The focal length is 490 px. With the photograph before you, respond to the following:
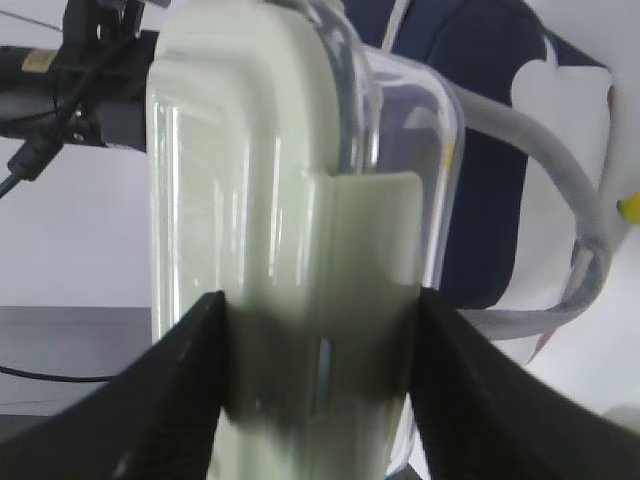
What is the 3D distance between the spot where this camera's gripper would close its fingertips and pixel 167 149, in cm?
6.1

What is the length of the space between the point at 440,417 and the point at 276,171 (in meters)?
0.06

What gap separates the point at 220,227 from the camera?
0.366 ft

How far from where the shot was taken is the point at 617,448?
0.198 feet

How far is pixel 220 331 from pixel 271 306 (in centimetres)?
1.6

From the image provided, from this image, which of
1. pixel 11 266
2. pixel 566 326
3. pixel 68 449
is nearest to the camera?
pixel 68 449

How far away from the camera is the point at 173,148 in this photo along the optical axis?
129 millimetres

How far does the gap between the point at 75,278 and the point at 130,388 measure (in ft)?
3.43

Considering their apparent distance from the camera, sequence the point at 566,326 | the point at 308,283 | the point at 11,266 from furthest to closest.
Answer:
the point at 11,266, the point at 566,326, the point at 308,283

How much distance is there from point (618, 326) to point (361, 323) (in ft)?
1.04

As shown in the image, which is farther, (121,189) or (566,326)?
(121,189)

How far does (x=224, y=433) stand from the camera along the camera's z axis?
119mm

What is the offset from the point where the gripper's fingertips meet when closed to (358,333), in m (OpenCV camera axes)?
(0.008, -0.004, -0.027)

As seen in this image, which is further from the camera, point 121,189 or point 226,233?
point 121,189

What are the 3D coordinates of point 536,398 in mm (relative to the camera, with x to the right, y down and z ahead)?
(32, 27, 74)

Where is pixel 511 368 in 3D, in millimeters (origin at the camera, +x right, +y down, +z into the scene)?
(32, 25, 84)

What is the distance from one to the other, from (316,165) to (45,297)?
108.1cm

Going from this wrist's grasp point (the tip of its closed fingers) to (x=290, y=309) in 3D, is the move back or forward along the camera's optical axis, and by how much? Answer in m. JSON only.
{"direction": "back", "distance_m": 0.027}

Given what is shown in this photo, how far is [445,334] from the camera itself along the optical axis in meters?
0.09

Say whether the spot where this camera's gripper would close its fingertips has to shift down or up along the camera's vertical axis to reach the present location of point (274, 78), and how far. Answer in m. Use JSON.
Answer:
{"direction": "up", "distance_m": 0.053}

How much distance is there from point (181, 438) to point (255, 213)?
0.04m

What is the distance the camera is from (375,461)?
0.10 metres

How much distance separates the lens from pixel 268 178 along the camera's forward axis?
3.77 inches

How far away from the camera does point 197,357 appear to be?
0.09 m

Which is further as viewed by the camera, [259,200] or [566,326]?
[566,326]

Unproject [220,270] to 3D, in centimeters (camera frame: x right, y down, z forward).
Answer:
(-2.4, 1.1, 11.4)

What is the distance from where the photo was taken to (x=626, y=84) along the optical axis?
353 mm
